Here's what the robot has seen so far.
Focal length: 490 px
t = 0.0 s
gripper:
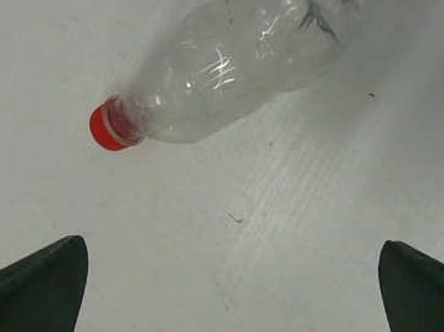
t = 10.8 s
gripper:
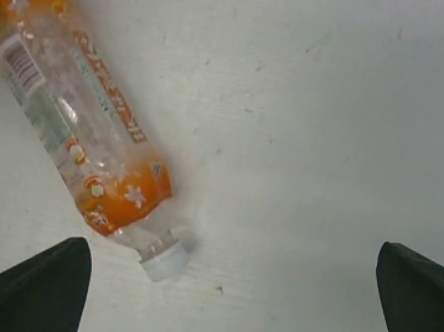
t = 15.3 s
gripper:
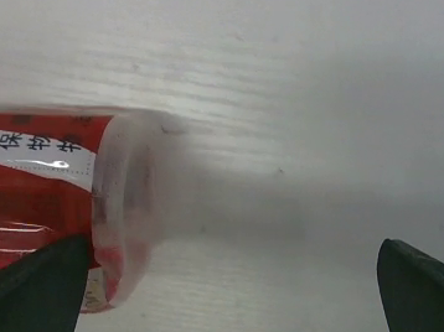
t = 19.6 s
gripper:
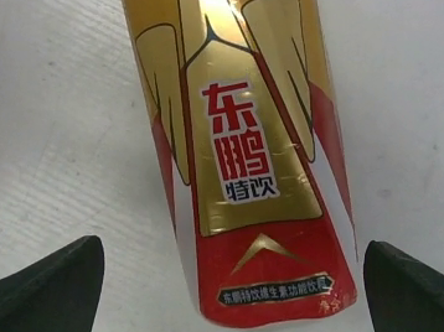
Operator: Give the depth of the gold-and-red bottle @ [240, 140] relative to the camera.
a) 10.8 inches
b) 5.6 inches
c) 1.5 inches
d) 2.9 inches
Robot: b
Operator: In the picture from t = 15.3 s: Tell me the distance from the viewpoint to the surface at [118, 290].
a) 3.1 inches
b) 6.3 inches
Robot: b
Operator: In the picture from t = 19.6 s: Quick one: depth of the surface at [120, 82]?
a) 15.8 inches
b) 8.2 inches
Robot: b
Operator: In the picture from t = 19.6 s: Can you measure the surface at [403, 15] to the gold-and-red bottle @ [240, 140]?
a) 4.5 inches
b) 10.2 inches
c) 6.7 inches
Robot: a
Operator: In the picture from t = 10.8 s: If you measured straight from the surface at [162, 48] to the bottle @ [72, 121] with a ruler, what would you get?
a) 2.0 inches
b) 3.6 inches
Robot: b
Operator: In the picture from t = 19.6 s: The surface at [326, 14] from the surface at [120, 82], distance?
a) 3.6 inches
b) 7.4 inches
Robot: a
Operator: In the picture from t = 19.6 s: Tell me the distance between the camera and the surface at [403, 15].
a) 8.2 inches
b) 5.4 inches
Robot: a
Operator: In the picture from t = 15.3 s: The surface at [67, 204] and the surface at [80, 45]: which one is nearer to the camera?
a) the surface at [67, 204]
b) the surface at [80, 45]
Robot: a
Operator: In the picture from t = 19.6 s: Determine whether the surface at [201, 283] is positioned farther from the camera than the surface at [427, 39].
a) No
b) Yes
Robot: a
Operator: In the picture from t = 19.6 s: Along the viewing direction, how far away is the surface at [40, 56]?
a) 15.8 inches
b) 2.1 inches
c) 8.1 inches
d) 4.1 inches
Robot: c
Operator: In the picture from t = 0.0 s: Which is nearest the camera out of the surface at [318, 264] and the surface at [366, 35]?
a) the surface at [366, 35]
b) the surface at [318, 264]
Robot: a
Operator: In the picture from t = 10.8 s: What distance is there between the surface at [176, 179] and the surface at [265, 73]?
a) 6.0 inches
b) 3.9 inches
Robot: b
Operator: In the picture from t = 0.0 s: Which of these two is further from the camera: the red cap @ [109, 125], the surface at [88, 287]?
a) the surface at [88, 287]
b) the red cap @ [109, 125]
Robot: a
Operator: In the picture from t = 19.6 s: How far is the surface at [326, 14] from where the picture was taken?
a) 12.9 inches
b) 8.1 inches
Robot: b
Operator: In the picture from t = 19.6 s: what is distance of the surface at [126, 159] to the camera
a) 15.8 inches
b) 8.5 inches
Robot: b
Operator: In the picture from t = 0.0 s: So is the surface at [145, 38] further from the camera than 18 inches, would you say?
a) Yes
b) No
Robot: b
